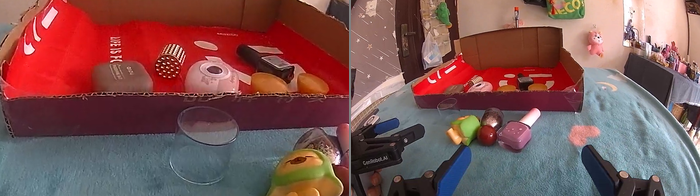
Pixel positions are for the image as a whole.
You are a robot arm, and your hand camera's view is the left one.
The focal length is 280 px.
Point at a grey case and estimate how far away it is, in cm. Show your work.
Pixel: (121, 78)
Edge pixels: (91, 76), (150, 76)
Span in the image = 150 - 91 = 59 px
Physical span ≈ 4.8 cm
Depth = focal length × physical span / span in the image = 280 × 4.8 / 59 = 22.8 cm
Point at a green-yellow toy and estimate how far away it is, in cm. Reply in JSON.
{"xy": [305, 189], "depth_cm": 13.0}
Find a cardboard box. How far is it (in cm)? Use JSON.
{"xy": [122, 116], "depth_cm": 18.2}
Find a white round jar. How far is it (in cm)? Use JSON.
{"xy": [212, 76], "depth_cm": 22.0}
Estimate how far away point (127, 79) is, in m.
0.222
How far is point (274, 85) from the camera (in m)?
0.234
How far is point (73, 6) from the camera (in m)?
0.368
